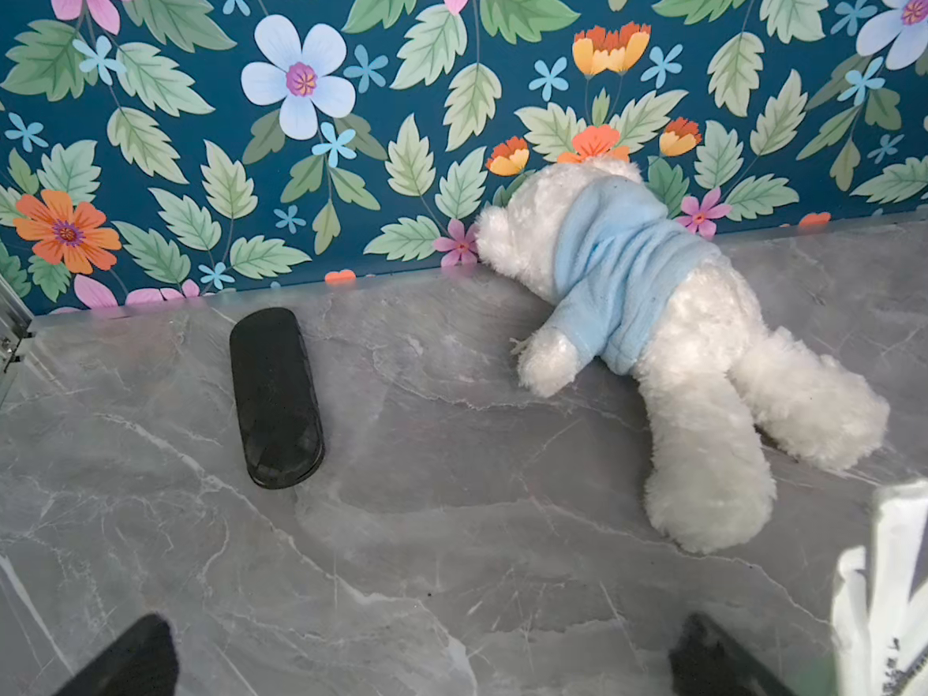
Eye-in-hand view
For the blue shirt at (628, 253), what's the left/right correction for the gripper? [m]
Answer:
Right 0.138 m.
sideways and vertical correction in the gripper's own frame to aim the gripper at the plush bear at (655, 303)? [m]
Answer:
Right 0.151 m; down 0.053 m.
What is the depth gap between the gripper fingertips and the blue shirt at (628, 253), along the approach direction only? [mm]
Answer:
297 mm.
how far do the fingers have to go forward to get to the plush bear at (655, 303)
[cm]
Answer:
26.8 cm.
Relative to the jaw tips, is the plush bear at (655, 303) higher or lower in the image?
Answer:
Higher.
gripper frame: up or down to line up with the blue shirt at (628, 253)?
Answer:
Down.
